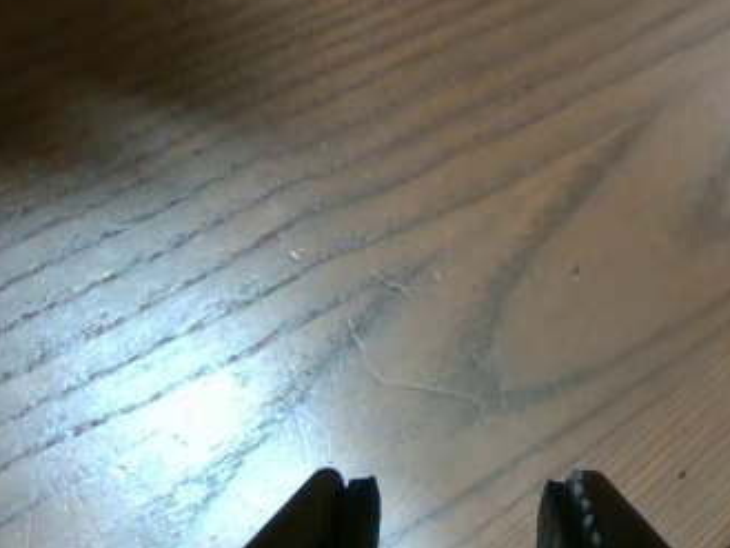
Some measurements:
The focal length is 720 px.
For the spot at pixel (320, 271) versus the spot at pixel (49, 300), the deeper object is the spot at pixel (320, 271).
For the spot at pixel (260, 389) versus the spot at pixel (267, 49), the deeper object is the spot at pixel (260, 389).
For the spot at pixel (495, 540) versus the spot at pixel (278, 300), the deeper object is the spot at pixel (495, 540).
Measured from the camera, the spot at pixel (105, 449) is 15.6 centimeters away.
The distance separating the spot at pixel (278, 300) and the spot at pixel (267, 49) is roughly 5.3 centimeters.
